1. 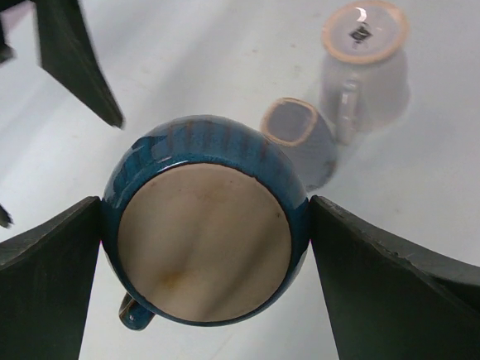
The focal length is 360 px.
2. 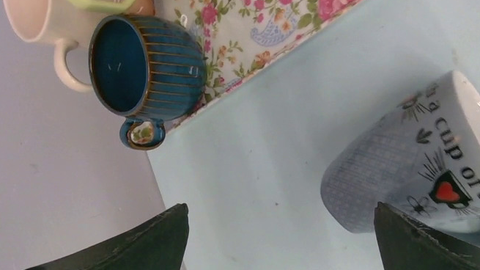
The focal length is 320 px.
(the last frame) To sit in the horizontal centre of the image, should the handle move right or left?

Right.

